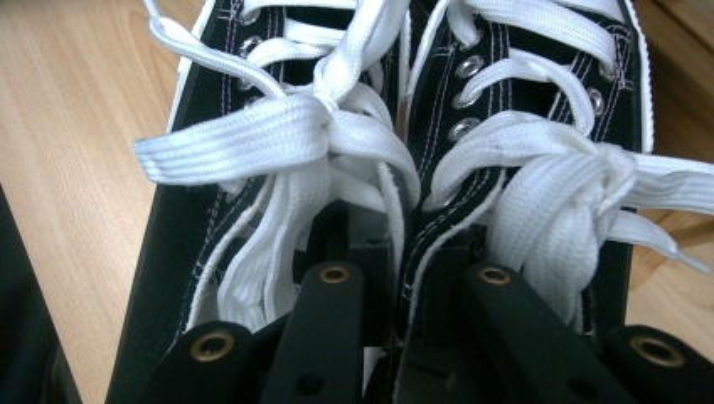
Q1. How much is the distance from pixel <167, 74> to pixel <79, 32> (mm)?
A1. About 80 millimeters.

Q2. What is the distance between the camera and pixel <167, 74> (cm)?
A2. About 27 centimeters.

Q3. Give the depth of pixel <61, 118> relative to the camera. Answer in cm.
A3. About 26 centimeters.

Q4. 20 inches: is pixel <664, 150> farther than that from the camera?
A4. No.

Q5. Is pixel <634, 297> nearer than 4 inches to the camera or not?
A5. No.

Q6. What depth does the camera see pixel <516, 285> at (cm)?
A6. About 7 centimeters.

